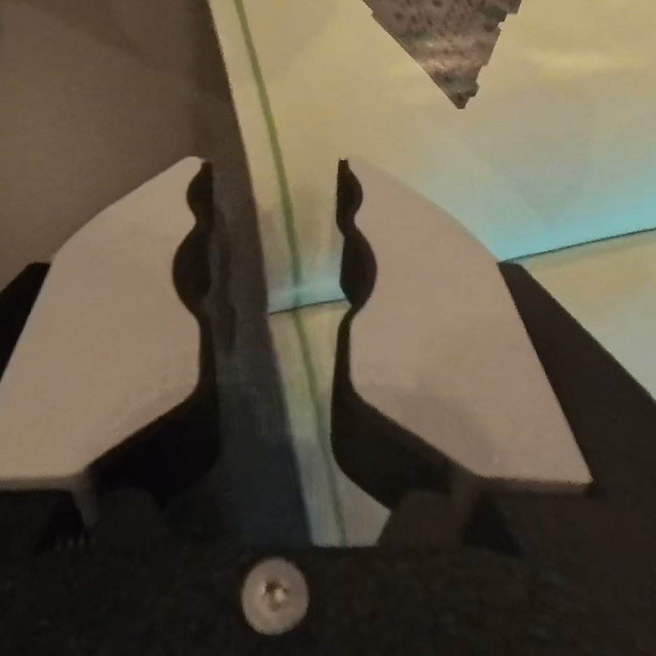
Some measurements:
Estimate depth: the spot at pixel (482, 190). Roughly is fine. Use a full sentence.
In this image, the depth of the spot at pixel (482, 190) is roughly 16 centimeters.

Estimate depth: the spot at pixel (238, 47). Roughly is fine. Use a full sentence.
In this image, the depth of the spot at pixel (238, 47) is roughly 15 centimeters.

Estimate depth: the spot at pixel (280, 449). Roughly is fine. Use a full sentence.
In this image, the depth of the spot at pixel (280, 449) is roughly 17 centimeters.

Estimate depth: the spot at pixel (619, 1). Roughly is fine. Use a full sentence.
In this image, the depth of the spot at pixel (619, 1) is roughly 19 centimeters.

Estimate depth: the spot at pixel (493, 522). Roughly is fine. Use a full sentence.
In this image, the depth of the spot at pixel (493, 522) is roughly 7 centimeters.

Estimate depth: the spot at pixel (453, 73). Roughly is fine. Use a full sentence.
In this image, the depth of the spot at pixel (453, 73) is roughly 16 centimeters.

Looking at this photo, what's the depth of the spot at pixel (327, 393)? Roughly is fine. Use a full sentence.
The camera sees the spot at pixel (327, 393) at a depth of 17 centimeters.

